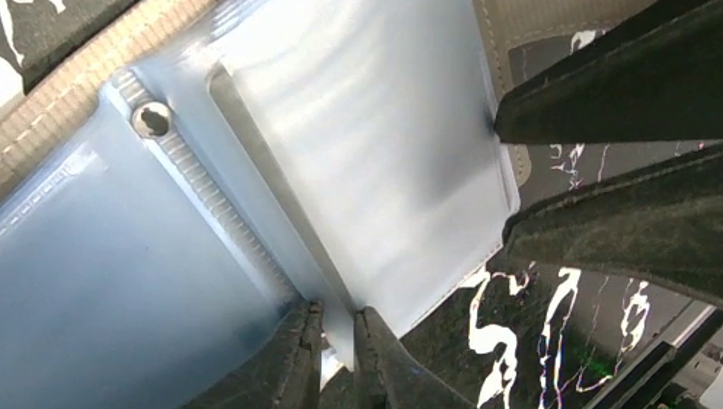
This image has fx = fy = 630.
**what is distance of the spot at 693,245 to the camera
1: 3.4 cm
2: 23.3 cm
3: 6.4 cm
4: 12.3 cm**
4

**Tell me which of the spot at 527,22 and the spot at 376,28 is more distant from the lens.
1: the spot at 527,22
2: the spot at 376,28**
1

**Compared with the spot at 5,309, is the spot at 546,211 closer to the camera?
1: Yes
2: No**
2

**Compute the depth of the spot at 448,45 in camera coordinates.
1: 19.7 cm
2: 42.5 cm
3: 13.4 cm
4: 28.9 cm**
3

